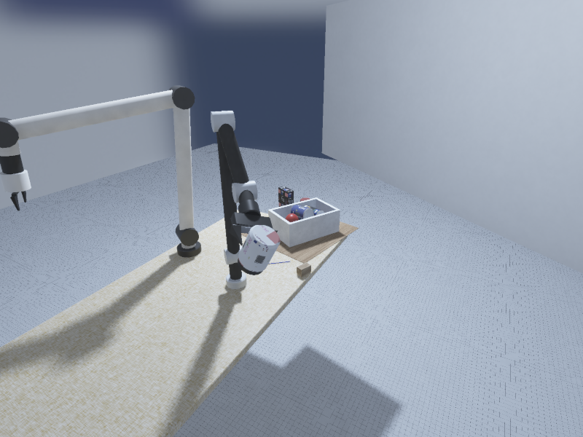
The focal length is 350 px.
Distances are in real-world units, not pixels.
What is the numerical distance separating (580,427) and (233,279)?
1.971 m

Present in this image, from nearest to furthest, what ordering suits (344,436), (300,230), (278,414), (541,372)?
(300,230)
(344,436)
(278,414)
(541,372)

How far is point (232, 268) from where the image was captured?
4.367ft

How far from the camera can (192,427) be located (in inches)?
71.51

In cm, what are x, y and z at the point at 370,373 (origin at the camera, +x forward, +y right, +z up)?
(211.5, 48.0, -94.4)

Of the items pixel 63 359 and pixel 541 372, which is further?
pixel 541 372

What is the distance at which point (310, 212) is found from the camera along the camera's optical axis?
5.602 ft

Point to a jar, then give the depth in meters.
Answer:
(258, 249), 0.858 meters

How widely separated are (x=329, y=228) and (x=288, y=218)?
0.232 m

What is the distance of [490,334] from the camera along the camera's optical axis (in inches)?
94.64

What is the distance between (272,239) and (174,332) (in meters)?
0.538

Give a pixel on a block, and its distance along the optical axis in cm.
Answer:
[303,269], 141.7 cm

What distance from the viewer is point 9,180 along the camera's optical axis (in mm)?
1142

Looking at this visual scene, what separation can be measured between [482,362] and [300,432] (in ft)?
4.044

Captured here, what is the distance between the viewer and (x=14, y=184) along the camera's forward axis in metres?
1.152

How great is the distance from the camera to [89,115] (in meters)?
1.196

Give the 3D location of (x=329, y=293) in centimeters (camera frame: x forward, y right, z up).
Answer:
(282.7, 31.0, -61.2)

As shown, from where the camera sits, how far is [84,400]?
0.923 meters

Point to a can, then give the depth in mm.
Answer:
(302, 212), 1700 mm

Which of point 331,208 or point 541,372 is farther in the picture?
point 541,372
